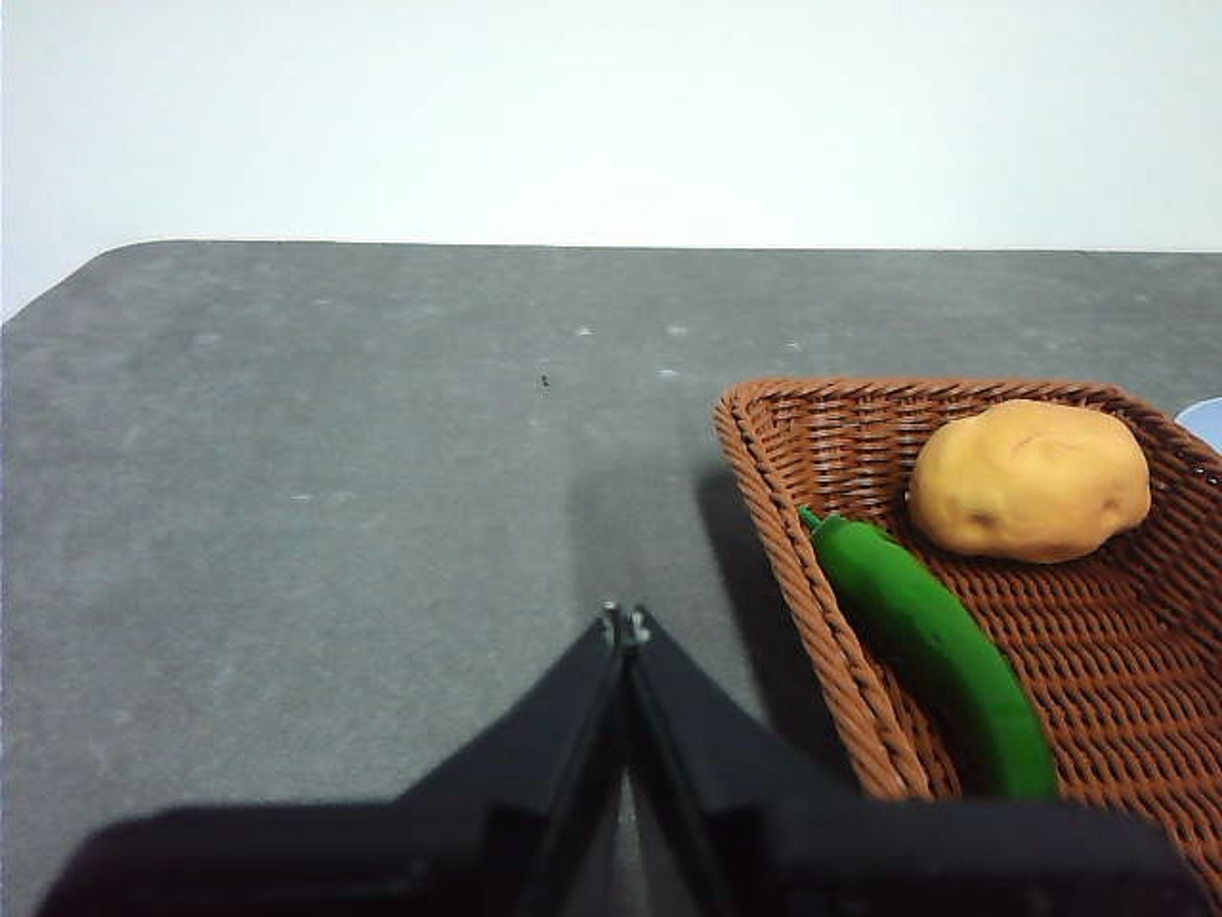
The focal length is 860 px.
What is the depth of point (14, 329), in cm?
54.4
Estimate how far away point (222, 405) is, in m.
0.470
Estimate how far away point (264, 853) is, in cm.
5.3
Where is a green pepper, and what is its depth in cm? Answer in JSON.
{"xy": [936, 652], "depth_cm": 27.3}
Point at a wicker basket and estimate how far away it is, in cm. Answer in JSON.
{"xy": [802, 554], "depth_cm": 26.9}
